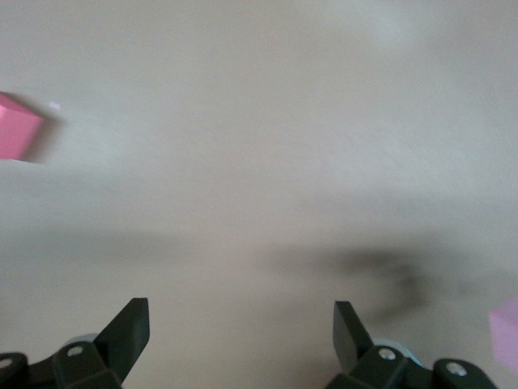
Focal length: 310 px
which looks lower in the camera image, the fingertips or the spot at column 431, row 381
The spot at column 431, row 381 is lower in the camera image.
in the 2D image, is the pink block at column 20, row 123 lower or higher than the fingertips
The pink block at column 20, row 123 is higher in the 2D image.
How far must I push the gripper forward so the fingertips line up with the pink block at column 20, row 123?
Something like 193 mm.
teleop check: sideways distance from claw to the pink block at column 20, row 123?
Roughly 258 mm left.
